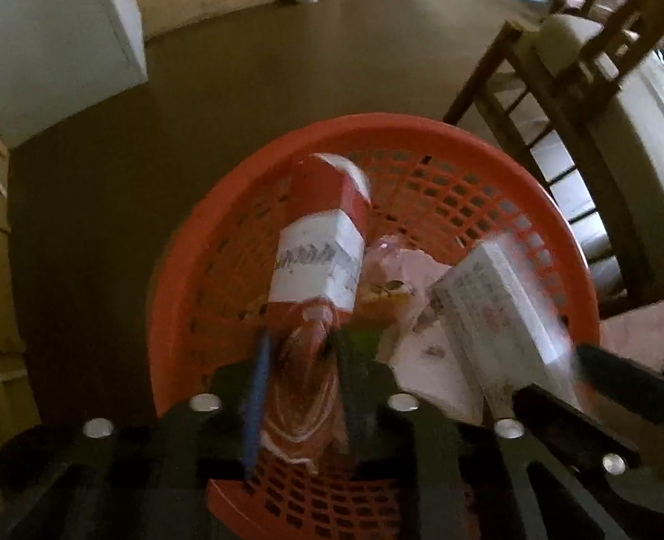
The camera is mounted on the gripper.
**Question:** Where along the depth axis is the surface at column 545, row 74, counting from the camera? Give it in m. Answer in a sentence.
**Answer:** From where the picture was taken, the surface at column 545, row 74 is about 0.383 m away.

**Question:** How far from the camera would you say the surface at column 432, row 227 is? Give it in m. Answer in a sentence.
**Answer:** The surface at column 432, row 227 appears at a camera distance of 0.197 m.

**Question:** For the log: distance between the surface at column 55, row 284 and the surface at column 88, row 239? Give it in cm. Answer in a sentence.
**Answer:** The estimated distance from the surface at column 88, row 239 to the surface at column 55, row 284 is 13.4 cm.

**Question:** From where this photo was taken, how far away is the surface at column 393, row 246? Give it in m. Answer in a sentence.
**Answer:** Measured from the camera, the surface at column 393, row 246 is 0.199 m away.

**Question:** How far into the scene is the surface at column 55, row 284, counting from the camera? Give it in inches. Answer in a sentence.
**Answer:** The surface at column 55, row 284 appears at a camera distance of 23.9 in.

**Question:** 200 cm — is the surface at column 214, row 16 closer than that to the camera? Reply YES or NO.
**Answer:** YES.

